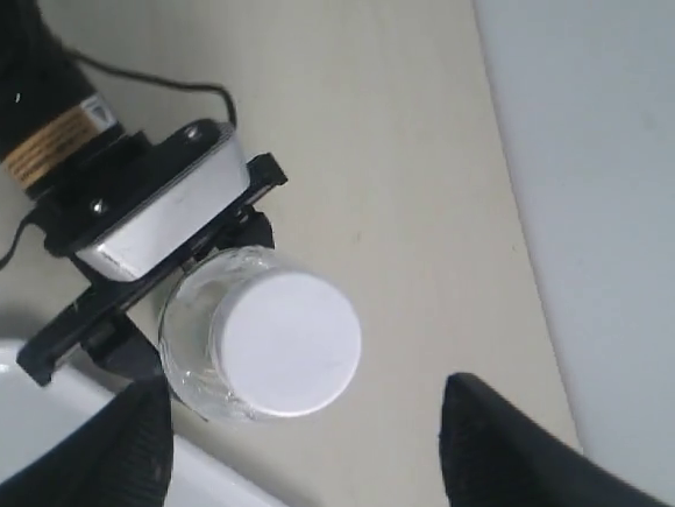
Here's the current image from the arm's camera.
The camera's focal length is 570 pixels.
For my lab report, what is the width of the cap? A rough figure will do. -> approximately 40 mm
Report the longest visible dimension of the label @ (83, 122). A rough figure will do. -> approximately 54 mm
Depth reading at the label @ (83, 122)? A rough figure will do. -> approximately 263 mm
How far off is the cap @ (284, 331) from the bottle @ (261, 338)? A rough figure will do. -> approximately 7 mm
